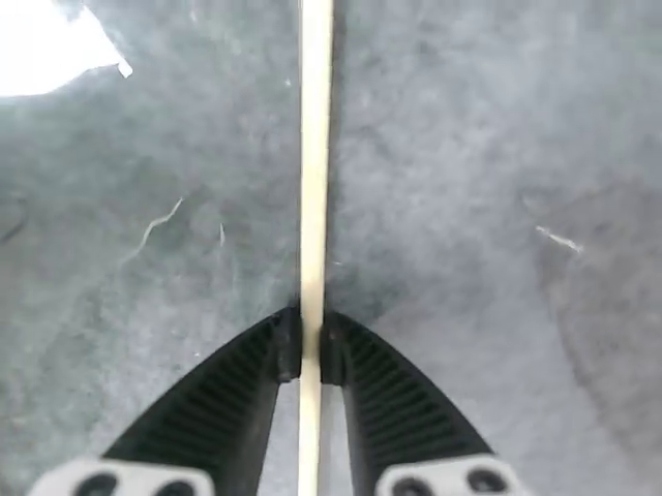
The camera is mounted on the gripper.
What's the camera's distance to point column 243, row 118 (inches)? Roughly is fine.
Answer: 4 inches
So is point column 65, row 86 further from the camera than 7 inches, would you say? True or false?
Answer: false
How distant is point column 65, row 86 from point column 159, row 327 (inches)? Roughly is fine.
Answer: 2 inches
